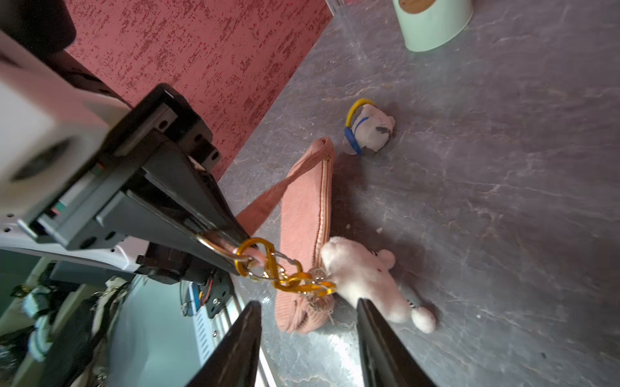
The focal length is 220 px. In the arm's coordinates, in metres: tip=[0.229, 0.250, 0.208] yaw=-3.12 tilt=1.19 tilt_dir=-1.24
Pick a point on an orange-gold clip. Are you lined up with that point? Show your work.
Orange-gold clip: at (258, 257)
Spot straight below the gripper: (420, 338)
Error right in the image ~ -0.037 m
Error up in the image ~ 0.031 m
Image right, in the arm's axes = (cos(yaw), sin(yaw)) = (cos(-3.12), sin(-3.12)) = (-1.000, -0.022)
Image up, in the arm's axes = (-sin(yaw), cos(yaw)) = (0.022, -1.000)
Move = error right * image right + error up * image up = -0.037 * (-1.000, -0.022) + 0.031 * (0.022, -1.000) = (0.038, -0.030) m
New position = tip + move = (0.229, 0.250) + (0.038, -0.030) = (0.267, 0.220) m
Distance to move = sqrt(0.038**2 + (-0.030)**2) = 0.048 m
Lined up (within 0.02 m)? 0.048 >= 0.02, so no
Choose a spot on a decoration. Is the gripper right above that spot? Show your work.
Decoration: at (366, 274)
Spot straight below the gripper: (420, 338)
Error right in the image ~ -0.013 m
Error up in the image ~ 0.041 m
Image right, in the arm's axes = (cos(yaw), sin(yaw)) = (cos(-3.12), sin(-3.12)) = (-1.000, -0.022)
Image up, in the arm's axes = (-sin(yaw), cos(yaw)) = (0.022, -1.000)
Move = error right * image right + error up * image up = -0.013 * (-1.000, -0.022) + 0.041 * (0.022, -1.000) = (0.014, -0.041) m
New position = tip + move = (0.229, 0.250) + (0.014, -0.041) = (0.243, 0.209) m
Distance to move = sqrt(0.014**2 + (-0.041)**2) = 0.043 m
Lined up (within 0.02 m)? 0.043 >= 0.02, so no
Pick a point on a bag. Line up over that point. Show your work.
Bag: at (302, 207)
Spot straight below the gripper: (420, 338)
Error right in the image ~ -0.123 m
Error up in the image ~ 0.168 m
Image right, in the arm's axes = (cos(yaw), sin(yaw)) = (cos(-3.12), sin(-3.12)) = (-1.000, -0.022)
Image up, in the arm's axes = (-sin(yaw), cos(yaw)) = (0.022, -1.000)
Move = error right * image right + error up * image up = -0.123 * (-1.000, -0.022) + 0.168 * (0.022, -1.000) = (0.127, -0.165) m
New position = tip + move = (0.229, 0.250) + (0.127, -0.165) = (0.356, 0.085) m
Distance to move = sqrt(0.127**2 + (-0.165)**2) = 0.208 m
Lined up already (within 0.02 m)? 0.208 >= 0.02, so no
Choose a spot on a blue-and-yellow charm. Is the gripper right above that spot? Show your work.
Blue-and-yellow charm: at (351, 139)
Spot straight below the gripper: (420, 338)
Error right in the image ~ -0.024 m
Error up in the image ~ 0.252 m
Image right, in the arm's axes = (cos(yaw), sin(yaw)) = (cos(-3.12), sin(-3.12)) = (-1.000, -0.022)
Image up, in the arm's axes = (-sin(yaw), cos(yaw)) = (0.022, -1.000)
Move = error right * image right + error up * image up = -0.024 * (-1.000, -0.022) + 0.252 * (0.022, -1.000) = (0.030, -0.251) m
New position = tip + move = (0.229, 0.250) + (0.030, -0.251) = (0.259, -0.001) m
Distance to move = sqrt(0.030**2 + (-0.251)**2) = 0.253 m
Lined up (within 0.02 m)? 0.253 >= 0.02, so no
